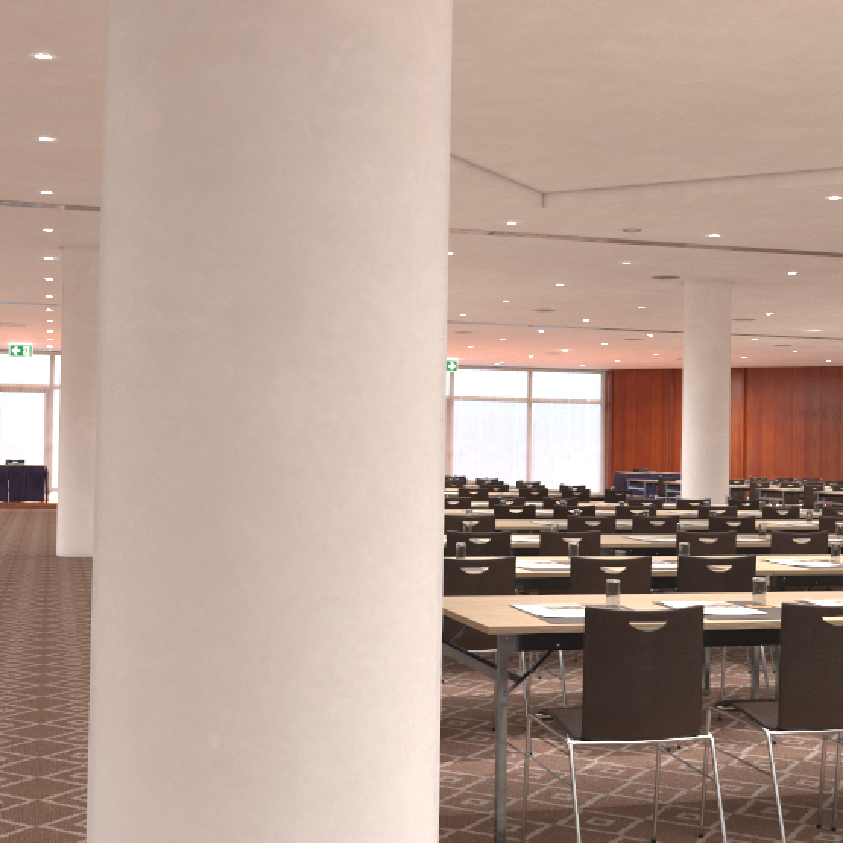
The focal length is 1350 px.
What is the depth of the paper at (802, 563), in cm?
774.4
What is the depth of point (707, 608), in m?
5.38
